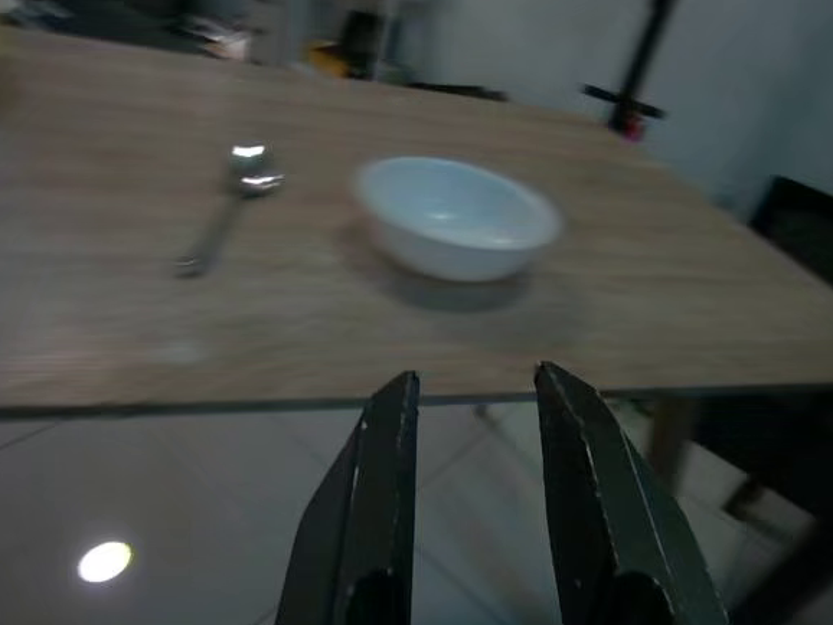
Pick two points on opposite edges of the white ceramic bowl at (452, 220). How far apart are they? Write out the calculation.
Real span ≈ 13.1 cm
Edges: (357, 193), (544, 247)
Span in pixels = √((544 − 357)² + (247 − 193)²) = 195 px
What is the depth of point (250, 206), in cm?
44.5
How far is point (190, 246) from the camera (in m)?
0.381
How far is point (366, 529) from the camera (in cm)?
7.1
